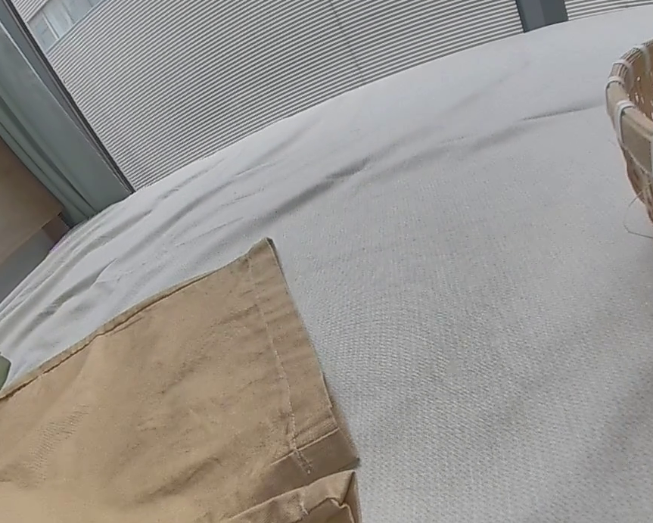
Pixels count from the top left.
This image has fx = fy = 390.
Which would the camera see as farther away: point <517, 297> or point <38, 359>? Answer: point <38, 359>
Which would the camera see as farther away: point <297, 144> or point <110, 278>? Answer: point <297, 144>
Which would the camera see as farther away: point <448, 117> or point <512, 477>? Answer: point <448, 117>
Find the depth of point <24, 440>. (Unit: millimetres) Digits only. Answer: 264
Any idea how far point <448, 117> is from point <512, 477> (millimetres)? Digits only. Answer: 419
